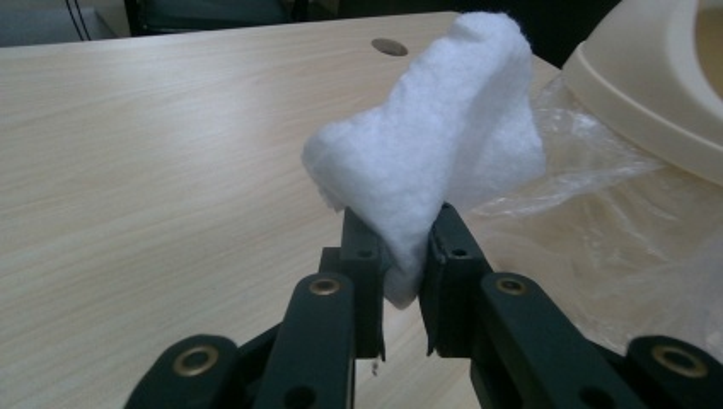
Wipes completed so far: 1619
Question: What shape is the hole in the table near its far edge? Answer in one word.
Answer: Round

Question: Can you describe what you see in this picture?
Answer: Your gripper is holding a crumpled piece of soft white material above a light wooden table, with clear plastic and a cream-coloured container on the right.

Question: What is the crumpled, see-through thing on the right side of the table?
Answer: A clear plastic sheet or bag

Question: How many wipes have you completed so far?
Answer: I have completed 1619 wipes so far.

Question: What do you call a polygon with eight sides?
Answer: An octagon

Question: At what distance from the camera does the spot at column 65, row 203 appear (cm)? Digits only.
Answer: 21.7

